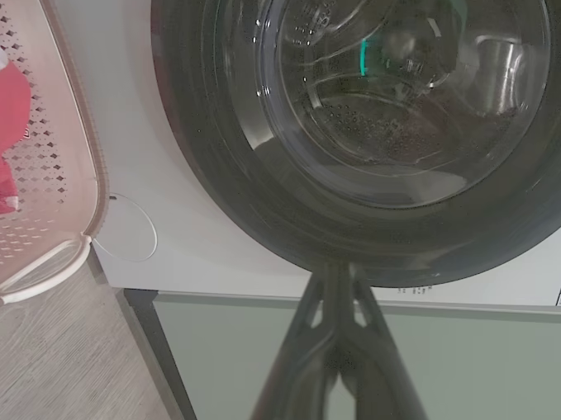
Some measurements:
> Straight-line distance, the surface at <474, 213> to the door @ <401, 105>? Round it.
Around 16 cm
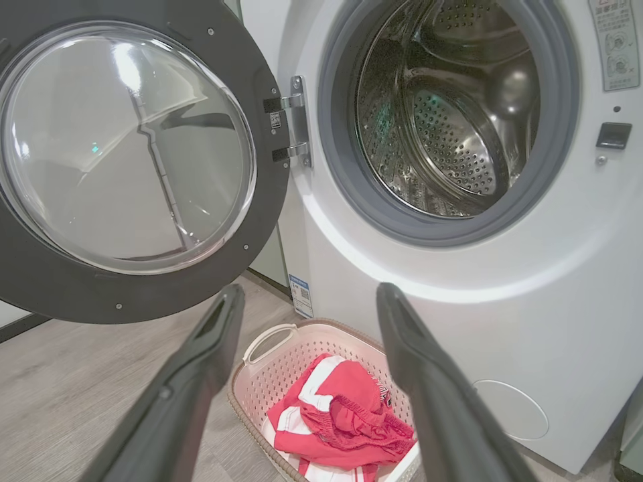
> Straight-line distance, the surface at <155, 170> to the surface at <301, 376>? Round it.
Around 46 cm
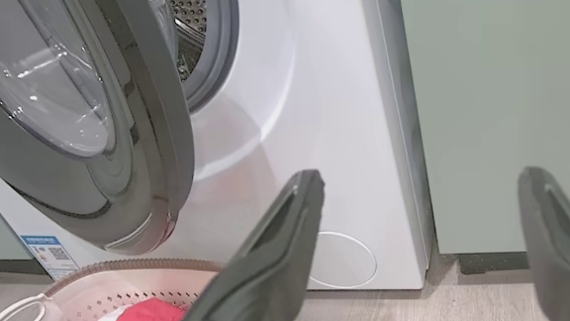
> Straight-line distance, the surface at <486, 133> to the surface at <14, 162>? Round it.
Around 57 cm
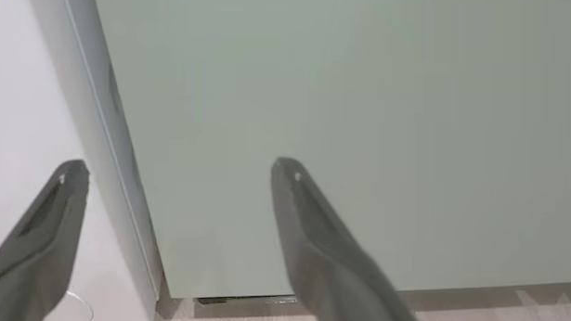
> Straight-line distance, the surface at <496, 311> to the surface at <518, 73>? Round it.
Around 37 cm
